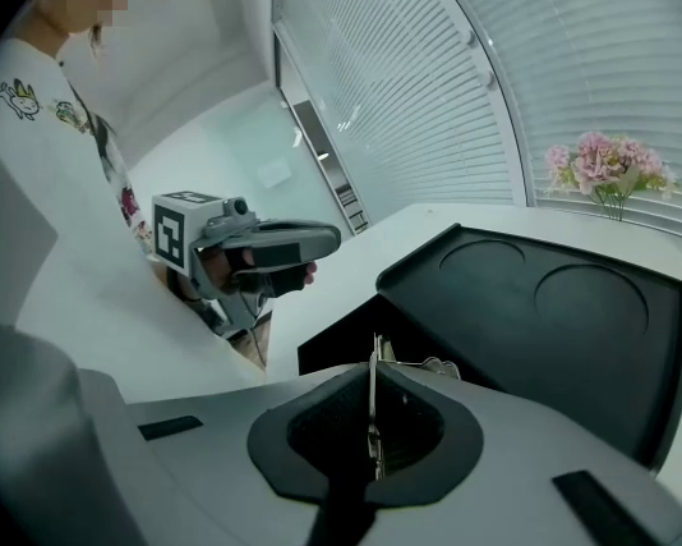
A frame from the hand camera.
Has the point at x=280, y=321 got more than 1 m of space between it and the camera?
no
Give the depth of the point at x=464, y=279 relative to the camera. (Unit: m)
0.151 m
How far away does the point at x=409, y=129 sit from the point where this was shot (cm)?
50.4 cm
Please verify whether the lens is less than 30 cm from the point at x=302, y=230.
yes
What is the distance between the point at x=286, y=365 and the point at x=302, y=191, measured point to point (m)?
1.993 m
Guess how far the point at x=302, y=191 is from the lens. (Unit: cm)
197.2 cm
